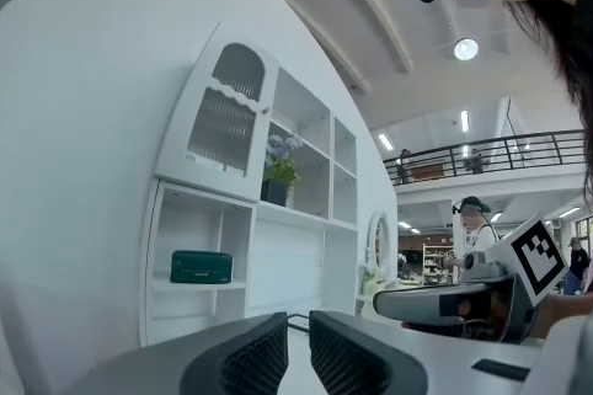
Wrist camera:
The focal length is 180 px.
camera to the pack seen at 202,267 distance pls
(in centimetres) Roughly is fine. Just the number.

45

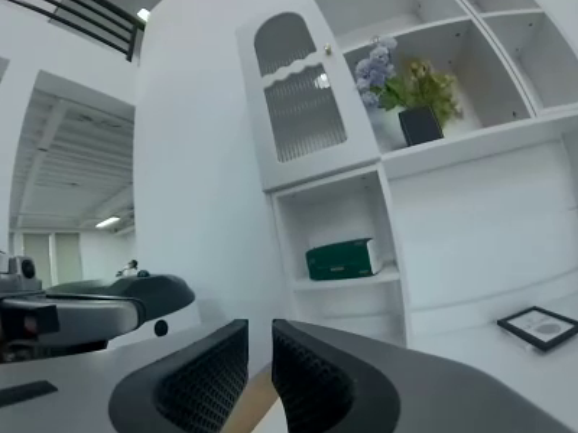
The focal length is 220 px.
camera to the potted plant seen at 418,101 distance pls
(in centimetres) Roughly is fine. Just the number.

46

